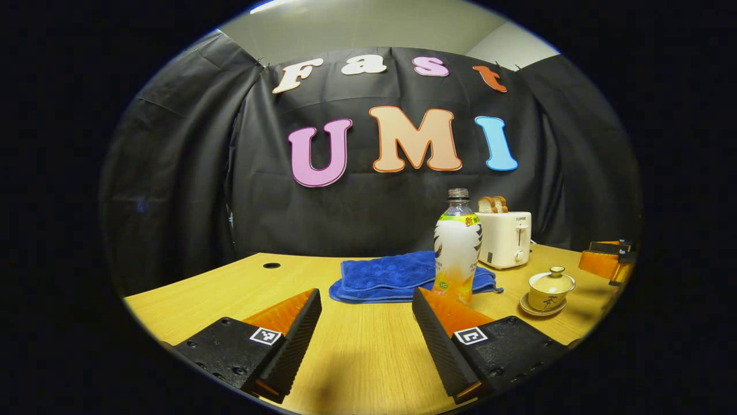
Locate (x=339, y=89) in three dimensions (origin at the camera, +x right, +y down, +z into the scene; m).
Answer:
(-0.158, -0.708, 0.745)

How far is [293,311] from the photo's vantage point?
0.095 m

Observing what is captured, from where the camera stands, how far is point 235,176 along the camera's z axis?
669mm

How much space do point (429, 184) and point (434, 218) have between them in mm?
164

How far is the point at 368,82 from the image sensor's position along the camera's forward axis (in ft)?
2.394

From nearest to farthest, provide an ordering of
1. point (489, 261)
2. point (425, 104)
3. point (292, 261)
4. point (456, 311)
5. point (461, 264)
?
point (456, 311) < point (461, 264) < point (489, 261) < point (292, 261) < point (425, 104)

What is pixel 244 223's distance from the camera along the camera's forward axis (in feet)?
2.207

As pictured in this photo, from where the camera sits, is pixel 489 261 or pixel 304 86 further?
pixel 304 86

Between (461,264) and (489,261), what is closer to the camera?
(461,264)

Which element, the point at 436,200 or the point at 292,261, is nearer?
the point at 292,261

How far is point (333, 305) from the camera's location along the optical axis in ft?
0.944

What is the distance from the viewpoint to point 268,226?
2.386 ft

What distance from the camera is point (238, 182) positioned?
2.202 ft

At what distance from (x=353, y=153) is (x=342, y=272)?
55.0 cm

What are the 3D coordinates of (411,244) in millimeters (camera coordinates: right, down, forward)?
(170, 157, 740)

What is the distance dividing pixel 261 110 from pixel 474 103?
117.7 centimetres

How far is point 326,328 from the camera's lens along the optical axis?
0.706 feet

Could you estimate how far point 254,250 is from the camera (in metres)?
0.683

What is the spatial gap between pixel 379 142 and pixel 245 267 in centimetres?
72.7

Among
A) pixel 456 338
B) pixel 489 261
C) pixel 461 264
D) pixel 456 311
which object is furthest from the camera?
pixel 489 261

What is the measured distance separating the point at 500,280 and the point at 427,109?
32.30 inches

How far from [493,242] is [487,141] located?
59.6cm

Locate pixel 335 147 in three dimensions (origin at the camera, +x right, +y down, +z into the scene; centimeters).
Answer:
(-15.1, -31.5, 74.5)
